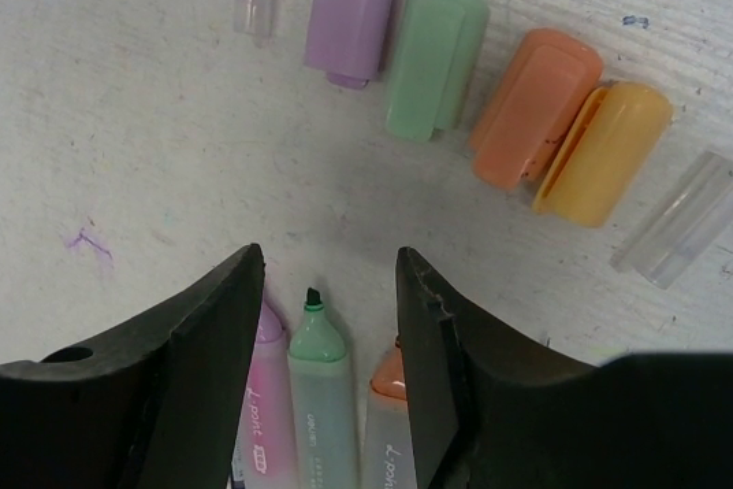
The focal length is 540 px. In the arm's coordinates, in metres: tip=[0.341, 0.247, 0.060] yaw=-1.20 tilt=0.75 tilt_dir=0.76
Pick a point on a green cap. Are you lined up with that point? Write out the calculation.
Green cap: pixel (446, 18)
Spot straight below the gripper: (373, 225)
Gap right in the picture ≈ 0.026 m
Gap up in the picture ≈ 0.066 m
Picture right, in the arm's axes = (cos(yaw), sin(yaw)) = (cos(-1.20), sin(-1.20)) = (0.362, -0.932)
Picture up, in the arm's axes = (-sin(yaw), cos(yaw)) = (0.932, 0.362)
Move = gap right * picture right + gap up * picture up = 0.026 * (0.362, -0.932) + 0.066 * (0.932, 0.362) = (0.071, 0.000) m
Target = tip + move = (0.341, 0.247) + (0.071, 0.000) = (0.412, 0.247) m
Distance to move = sqrt(0.071^2 + 0.000^2) = 0.071 m
Lined up (within 0.02 m)? 0.071 >= 0.02, so no
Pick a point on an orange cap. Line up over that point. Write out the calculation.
Orange cap: pixel (555, 70)
Spot straight below the gripper: (373, 225)
Gap right in the picture ≈ 0.056 m
Gap up in the picture ≈ 0.052 m
Picture right, in the arm's axes = (cos(yaw), sin(yaw)) = (cos(-1.20), sin(-1.20)) = (0.362, -0.932)
Picture up, in the arm's axes = (-sin(yaw), cos(yaw)) = (0.932, 0.362)
Move = gap right * picture right + gap up * picture up = 0.056 * (0.362, -0.932) + 0.052 * (0.932, 0.362) = (0.069, -0.033) m
Target = tip + move = (0.341, 0.247) + (0.069, -0.033) = (0.410, 0.214) m
Distance to move = sqrt(0.069^2 + (-0.033)^2) = 0.076 m
Lined up before moving (within 0.02 m)? 0.076 >= 0.02, so no
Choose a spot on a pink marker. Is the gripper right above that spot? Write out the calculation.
Pink marker: pixel (265, 432)
Spot straight below the gripper: (373, 225)
Gap right in the picture ≈ -0.039 m
Gap up in the picture ≈ -0.085 m
Picture right, in the arm's axes = (cos(yaw), sin(yaw)) = (cos(-1.20), sin(-1.20)) = (0.362, -0.932)
Picture up, in the arm's axes = (-sin(yaw), cos(yaw)) = (0.932, 0.362)
Move = gap right * picture right + gap up * picture up = -0.039 * (0.362, -0.932) + (-0.085) * (0.932, 0.362) = (-0.093, 0.006) m
Target = tip + move = (0.341, 0.247) + (-0.093, 0.006) = (0.248, 0.253) m
Distance to move = sqrt((-0.093)^2 + 0.006^2) = 0.093 m
Lined up (within 0.02 m)? 0.093 >= 0.02, so no
